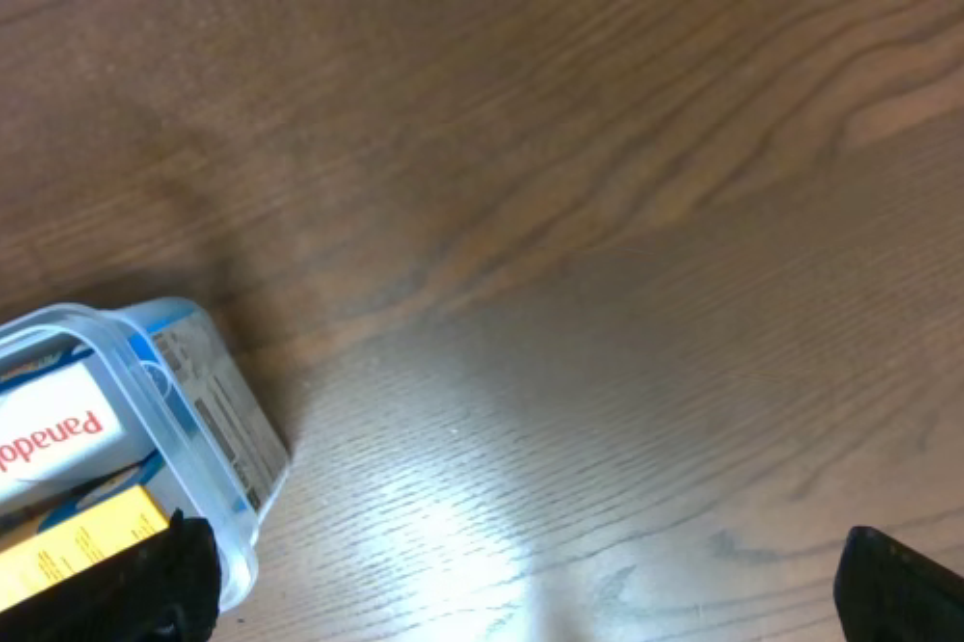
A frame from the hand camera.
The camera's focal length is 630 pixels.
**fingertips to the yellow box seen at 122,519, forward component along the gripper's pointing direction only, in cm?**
roughly 12.3 cm

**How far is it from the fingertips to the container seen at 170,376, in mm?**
roughly 217 mm

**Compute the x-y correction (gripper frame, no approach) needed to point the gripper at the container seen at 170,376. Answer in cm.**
left: 14.7 cm and down: 4.7 cm

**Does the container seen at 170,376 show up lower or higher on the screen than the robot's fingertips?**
higher

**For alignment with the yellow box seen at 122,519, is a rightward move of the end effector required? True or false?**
false

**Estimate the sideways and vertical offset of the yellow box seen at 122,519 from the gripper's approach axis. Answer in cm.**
left: 16.2 cm and down: 9.5 cm

